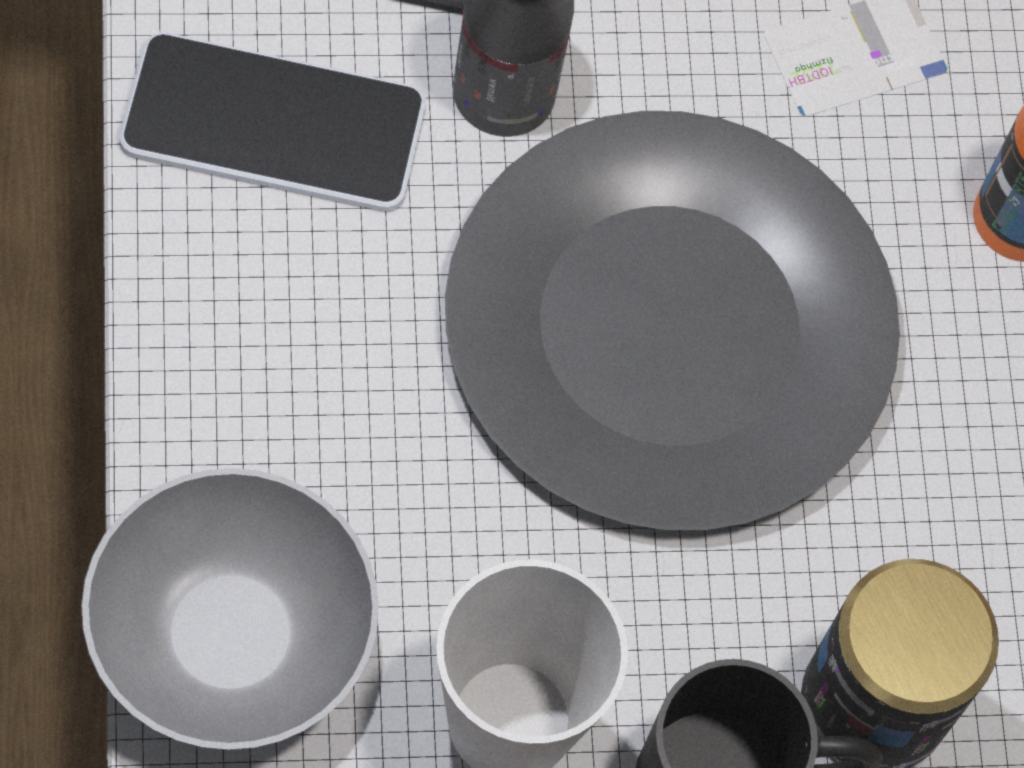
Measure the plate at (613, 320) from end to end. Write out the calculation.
Actual size ≈ 23.0 cm
Edges: (445, 320), (898, 320)
Size in pixels = 898 - 445 = 453 px
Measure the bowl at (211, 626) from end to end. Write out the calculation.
Actual size ≈ 13.7 cm
Edges: (128, 710), (331, 507)
Size in pixels = sqrt((331 - 128)^2 + (710 - 507)^2) = 287 px
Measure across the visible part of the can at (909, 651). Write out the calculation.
Actual size ≈ 9.1 cm
Edges: (860, 737), (955, 571)
Size in pixels = sqrt((955 - 860)^2 + (737 - 571)^2) = 191 px
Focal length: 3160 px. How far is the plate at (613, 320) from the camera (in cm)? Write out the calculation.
Depth = focal length * actual size / size in pixels = 3160 * 23.0 / 453 = 160.4 cm
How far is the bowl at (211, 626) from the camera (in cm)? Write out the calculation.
Depth = focal length * actual size / size in pixels = 3160 * 13.7 / 287 = 150.8 cm
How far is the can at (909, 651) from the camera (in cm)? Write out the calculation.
Depth = focal length * actual size / size in pixels = 3160 * 9.1 / 191 = 150.6 cm
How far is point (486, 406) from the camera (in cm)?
156.6
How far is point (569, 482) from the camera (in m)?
1.555
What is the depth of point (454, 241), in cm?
161.5
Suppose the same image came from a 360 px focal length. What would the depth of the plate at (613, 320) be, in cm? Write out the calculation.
Depth = focal length * actual size / size in pixels = 360 * 23.0 / 453 = 18.3 cm
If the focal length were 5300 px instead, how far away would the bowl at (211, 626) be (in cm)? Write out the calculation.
Depth = focal length * actual size / size in pixels = 5300 * 13.7 / 287 = 253.0 cm
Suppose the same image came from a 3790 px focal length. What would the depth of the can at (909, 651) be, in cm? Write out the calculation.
Depth = focal length * actual size / size in pixels = 3790 * 9.1 / 191 = 180.6 cm
